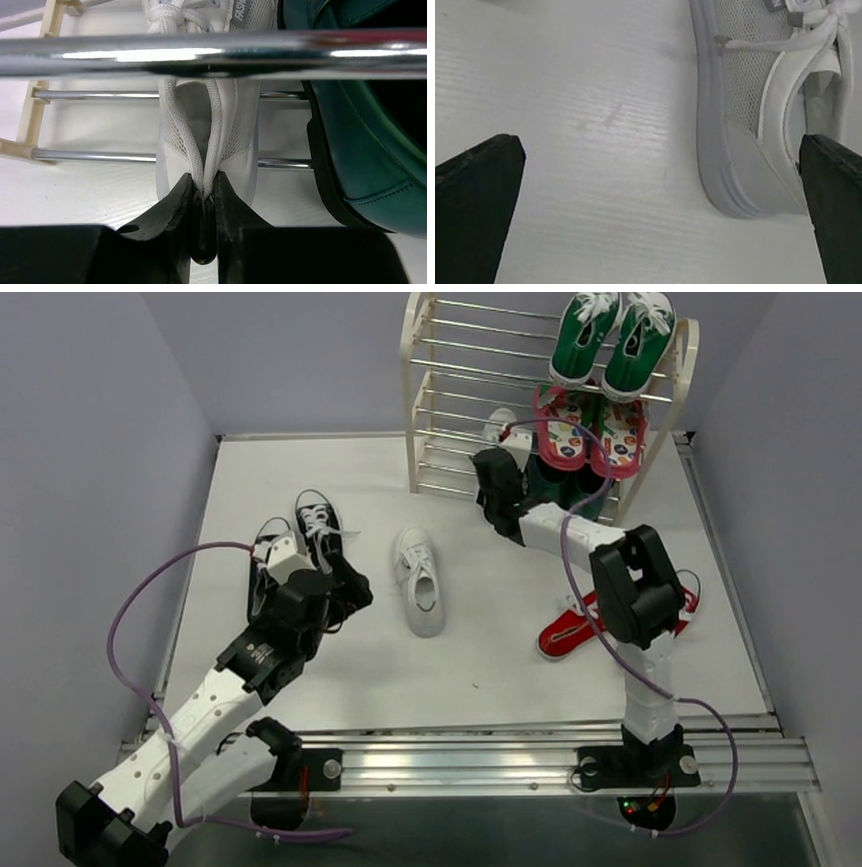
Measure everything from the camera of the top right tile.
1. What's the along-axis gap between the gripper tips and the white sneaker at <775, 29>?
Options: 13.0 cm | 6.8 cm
13.0 cm
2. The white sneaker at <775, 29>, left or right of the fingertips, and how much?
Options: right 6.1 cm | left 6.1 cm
right 6.1 cm
